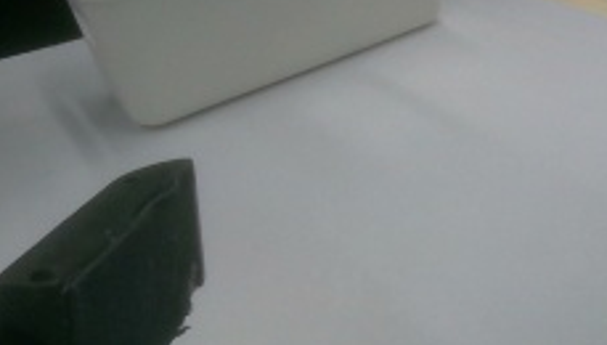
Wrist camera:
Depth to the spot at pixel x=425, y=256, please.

10.6 in

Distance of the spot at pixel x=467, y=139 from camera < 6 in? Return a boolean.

false

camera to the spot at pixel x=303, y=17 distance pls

15.7 in

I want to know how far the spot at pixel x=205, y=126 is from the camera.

15.2 in

